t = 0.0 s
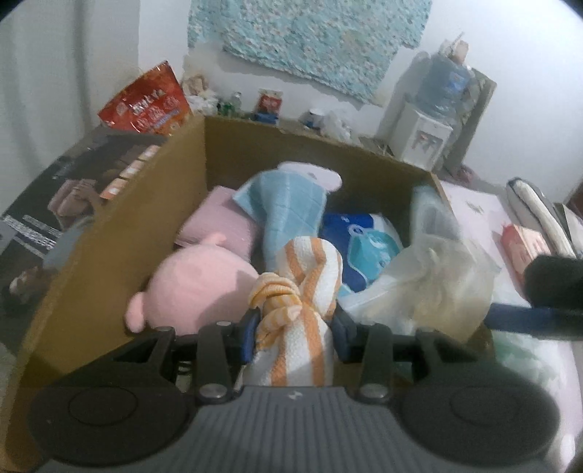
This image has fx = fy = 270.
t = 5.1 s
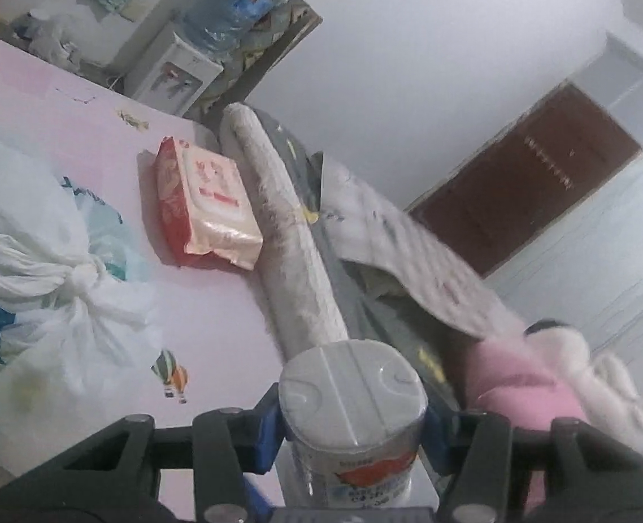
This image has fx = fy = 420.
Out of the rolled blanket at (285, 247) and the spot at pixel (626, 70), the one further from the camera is the spot at pixel (626, 70).
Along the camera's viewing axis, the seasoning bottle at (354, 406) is 0.11 metres out.
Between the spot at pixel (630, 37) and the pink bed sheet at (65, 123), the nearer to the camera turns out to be the pink bed sheet at (65, 123).
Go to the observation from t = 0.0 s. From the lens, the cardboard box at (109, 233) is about 0.15 metres away.
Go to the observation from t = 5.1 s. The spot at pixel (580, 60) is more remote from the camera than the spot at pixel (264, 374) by 2.03 metres.
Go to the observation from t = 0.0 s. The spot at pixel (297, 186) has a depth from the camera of 0.29 metres.
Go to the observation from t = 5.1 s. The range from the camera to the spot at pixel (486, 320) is 0.88 metres.
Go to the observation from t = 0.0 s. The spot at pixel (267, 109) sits 1.60 metres from the camera.
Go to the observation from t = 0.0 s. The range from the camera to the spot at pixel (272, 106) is 1.58 metres.
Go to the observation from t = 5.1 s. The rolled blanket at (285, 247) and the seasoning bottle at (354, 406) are 0.41 metres apart.
